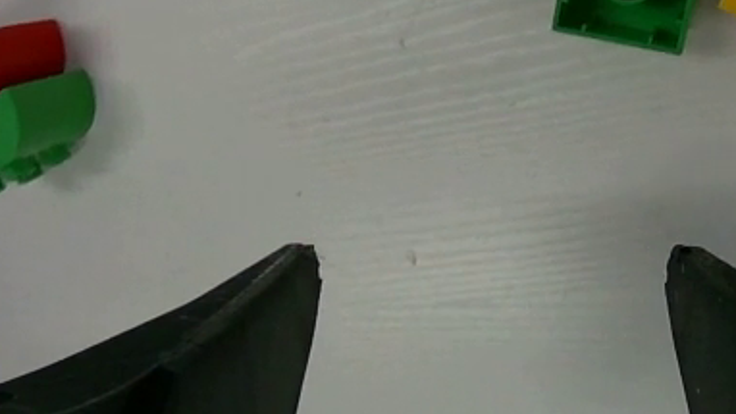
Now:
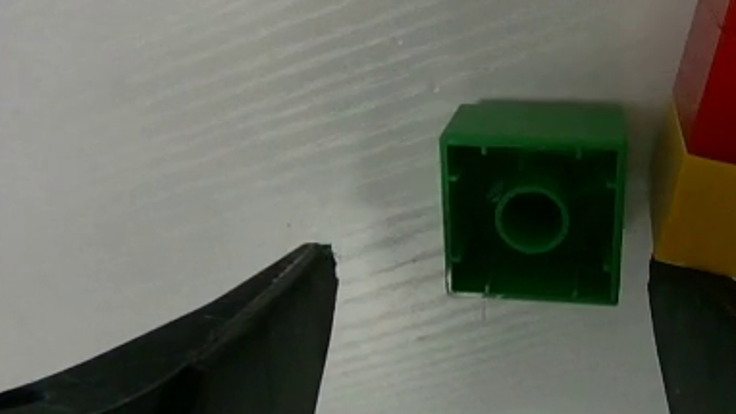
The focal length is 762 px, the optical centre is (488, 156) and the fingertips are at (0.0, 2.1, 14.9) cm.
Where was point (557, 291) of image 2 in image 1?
[637, 36]
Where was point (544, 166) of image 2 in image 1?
out of view
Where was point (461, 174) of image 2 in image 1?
out of view
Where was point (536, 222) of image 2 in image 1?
out of view
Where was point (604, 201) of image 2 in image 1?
out of view
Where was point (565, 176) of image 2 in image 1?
out of view
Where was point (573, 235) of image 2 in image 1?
out of view
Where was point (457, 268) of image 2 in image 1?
[564, 7]
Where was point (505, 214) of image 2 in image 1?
out of view
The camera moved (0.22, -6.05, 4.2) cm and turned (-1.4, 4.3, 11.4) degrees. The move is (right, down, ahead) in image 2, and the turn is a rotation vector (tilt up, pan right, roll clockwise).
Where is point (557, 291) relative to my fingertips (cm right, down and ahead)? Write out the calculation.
Match in image 1: (637, 36)
Lens distortion: small
Without the rotation = (637, 36) rotated by (1.4, -4.3, -11.4) degrees = (551, -3)
Parallax in y = -3 - 291 = -294 px
Pixels from centre = -3 - 156 = -159 px
Depth = (focal length × move down - pixels from centre × move ahead) / parallax = (762 × (-6.05) - (-159) × 4.2) / (-294) = (-4610.1 - (-667.8)) / (-294) = -3942.3 / (-294) = 13.4 cm
Right of the camera = (x - centre x) × depth / focal length = (557 - 488) × 13.4 / 762 = 1.2 cm
Down from the camera = (y - centre y) × depth / focal length = (291 - 156) × 13.4 / 762 = 2.4 cm
Offset = (right, down, depth) - fingertips = (1.2, 2.4, 13.4) - (0.0, 2.1, 14.9) = (1.2, 0.3, -1.5) cm
Between the fingers? yes
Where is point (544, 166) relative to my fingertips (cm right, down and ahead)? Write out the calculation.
Match in image 1: out of view, so can't triangulate
Depth by eye ≈ 13.1 cm
Right of the camera = (x - centre x) × depth / focal length = (544 - 488) × 13.1 / 762 = 1.0 cm
Down from the camera = (y - centre y) × depth / focal length = (166 - 156) × 13.1 / 762 = 0.2 cm
Offset = (right, down, depth) - fingertips = (1.0, 0.2, 13.1) - (0.0, 2.1, 14.9) = (1.0, -1.9, -1.8) cm
Between the fingers? no
